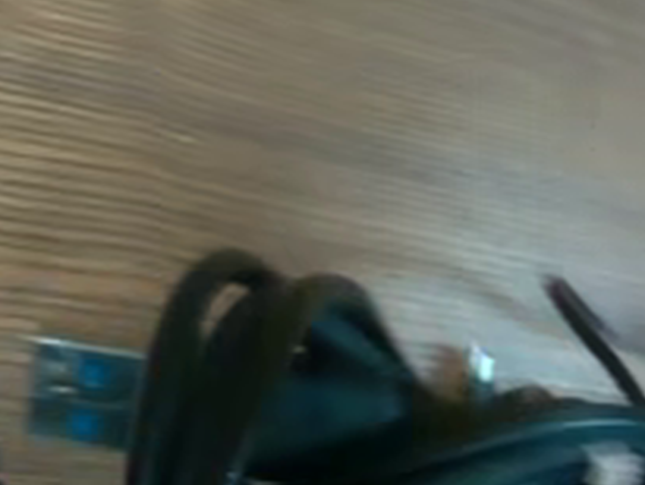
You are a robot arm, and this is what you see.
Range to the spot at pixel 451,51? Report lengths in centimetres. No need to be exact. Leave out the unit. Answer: 28
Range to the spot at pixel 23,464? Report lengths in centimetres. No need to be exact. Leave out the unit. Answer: 22
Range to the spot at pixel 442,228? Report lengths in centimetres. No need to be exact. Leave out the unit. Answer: 28
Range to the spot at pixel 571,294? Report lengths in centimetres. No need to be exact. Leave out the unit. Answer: 30
